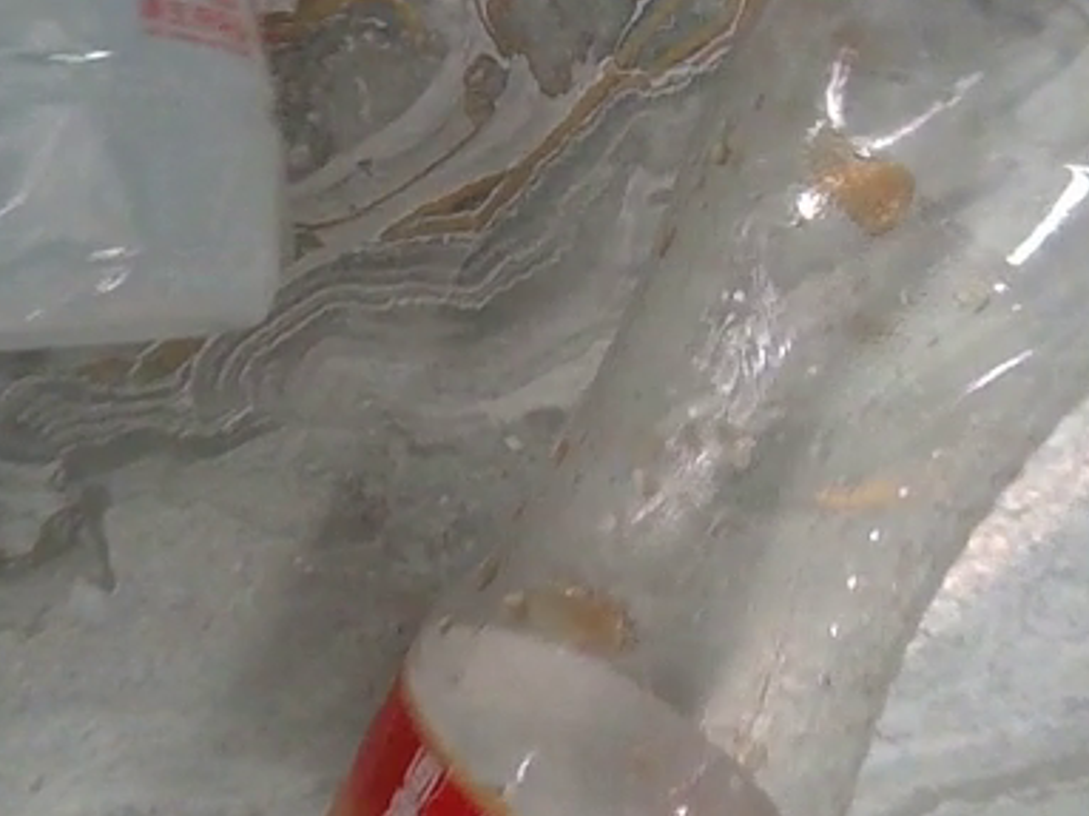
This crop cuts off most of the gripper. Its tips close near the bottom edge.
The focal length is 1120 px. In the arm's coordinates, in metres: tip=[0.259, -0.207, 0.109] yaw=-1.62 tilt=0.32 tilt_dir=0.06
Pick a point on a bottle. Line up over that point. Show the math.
Bottle: at (951, 183)
Spot straight below the gripper: (548, 636)
Gap right in the picture ≈ 0.062 m
Gap up in the picture ≈ 0.057 m
Picture right, in the arm's axes = (cos(yaw), sin(yaw)) = (cos(-1.62), sin(-1.62)) = (-0.049, -0.999)
Picture up, in the arm's axes = (-sin(yaw), cos(yaw)) = (0.999, -0.049)
Move = gap right × picture right + gap up × picture up = 0.062 × (-0.049, -0.999) + 0.057 × (0.999, -0.049) = (0.054, -0.065) m
New position = tip + move = (0.259, -0.207) + (0.054, -0.065) = (0.313, -0.272) m
Length of the move = √(0.054² + (-0.065)²) = 0.085 m
Lined up before moving (within 0.02 m)? 0.085 ≥ 0.02, so no
